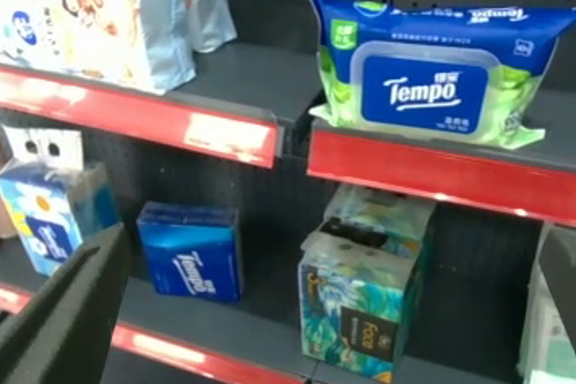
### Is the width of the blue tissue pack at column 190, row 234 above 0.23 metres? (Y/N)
N

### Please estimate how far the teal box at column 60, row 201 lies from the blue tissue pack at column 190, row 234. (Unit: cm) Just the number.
19.8

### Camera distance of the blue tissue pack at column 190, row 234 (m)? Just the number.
0.773

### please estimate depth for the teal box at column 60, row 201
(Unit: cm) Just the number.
77.6

